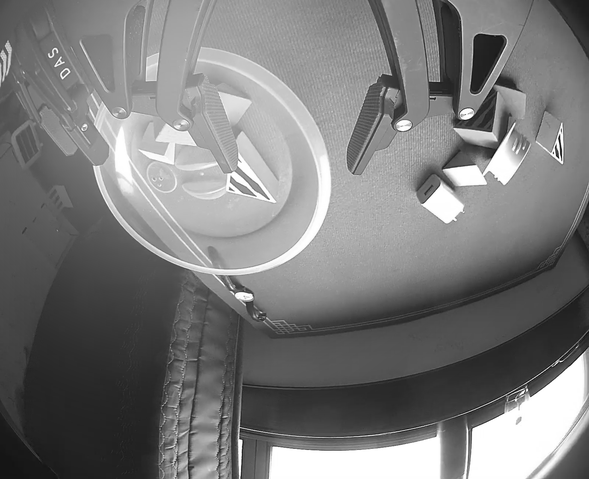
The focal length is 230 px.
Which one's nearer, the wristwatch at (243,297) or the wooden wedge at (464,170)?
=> wooden wedge
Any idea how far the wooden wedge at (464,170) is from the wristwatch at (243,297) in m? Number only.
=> 0.337
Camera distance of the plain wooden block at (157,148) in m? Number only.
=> 0.157
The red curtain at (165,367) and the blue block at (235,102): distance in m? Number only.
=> 0.315
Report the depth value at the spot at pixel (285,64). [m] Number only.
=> 0.129
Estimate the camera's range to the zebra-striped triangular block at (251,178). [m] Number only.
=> 0.163
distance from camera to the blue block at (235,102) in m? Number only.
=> 0.139
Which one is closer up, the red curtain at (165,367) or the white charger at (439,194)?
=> white charger
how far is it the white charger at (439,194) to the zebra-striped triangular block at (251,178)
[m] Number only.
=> 0.161
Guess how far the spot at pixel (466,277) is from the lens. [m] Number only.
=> 0.294
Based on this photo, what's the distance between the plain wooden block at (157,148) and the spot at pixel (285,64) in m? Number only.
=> 0.122
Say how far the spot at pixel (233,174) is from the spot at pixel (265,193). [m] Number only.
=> 0.028
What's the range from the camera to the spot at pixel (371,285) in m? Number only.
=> 0.311
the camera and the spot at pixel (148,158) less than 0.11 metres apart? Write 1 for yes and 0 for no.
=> 0
